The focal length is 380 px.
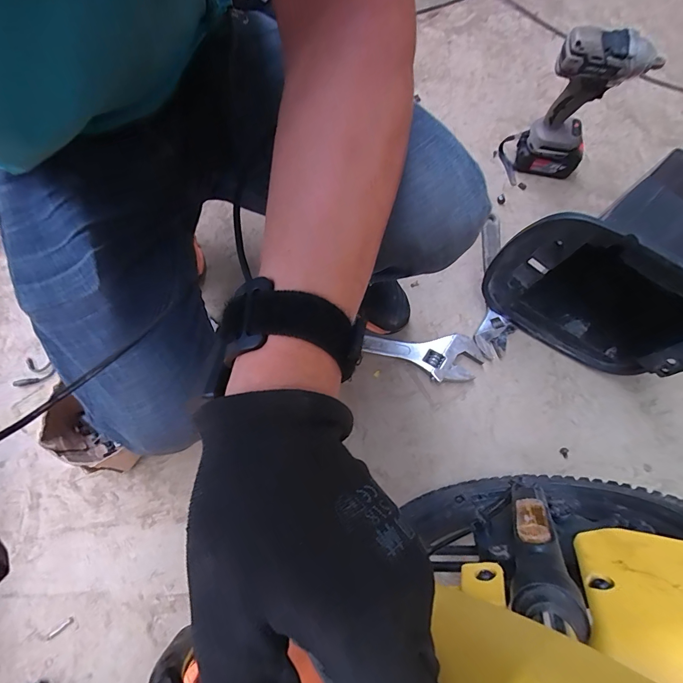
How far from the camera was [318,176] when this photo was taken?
180mm

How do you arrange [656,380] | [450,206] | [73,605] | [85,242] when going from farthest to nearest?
[656,380] → [73,605] → [85,242] → [450,206]

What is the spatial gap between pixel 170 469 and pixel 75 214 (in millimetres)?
432

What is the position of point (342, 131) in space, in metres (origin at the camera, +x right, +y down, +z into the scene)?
(0.001, -0.104, 0.186)

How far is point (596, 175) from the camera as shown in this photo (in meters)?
0.864

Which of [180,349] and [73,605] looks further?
[73,605]

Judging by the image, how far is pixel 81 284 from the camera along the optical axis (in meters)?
0.337

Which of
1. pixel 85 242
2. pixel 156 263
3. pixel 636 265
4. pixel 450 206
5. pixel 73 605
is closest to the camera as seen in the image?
pixel 450 206

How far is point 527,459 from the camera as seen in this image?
631mm

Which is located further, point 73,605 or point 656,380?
point 656,380

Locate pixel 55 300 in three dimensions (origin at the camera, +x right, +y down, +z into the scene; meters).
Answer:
(-0.257, -0.037, 0.340)

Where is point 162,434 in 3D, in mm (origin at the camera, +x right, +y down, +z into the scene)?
(-179, 93, 378)

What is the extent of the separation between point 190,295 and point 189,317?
0.024 metres

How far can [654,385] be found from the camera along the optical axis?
0.684 meters

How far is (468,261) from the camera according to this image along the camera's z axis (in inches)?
28.98

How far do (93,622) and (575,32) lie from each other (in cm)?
113.9

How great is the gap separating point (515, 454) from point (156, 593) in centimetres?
60.5

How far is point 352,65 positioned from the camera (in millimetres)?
186

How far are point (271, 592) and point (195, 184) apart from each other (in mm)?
396

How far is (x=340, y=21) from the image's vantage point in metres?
0.180

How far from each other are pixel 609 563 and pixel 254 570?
11.83 inches

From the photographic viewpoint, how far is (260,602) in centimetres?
11.0
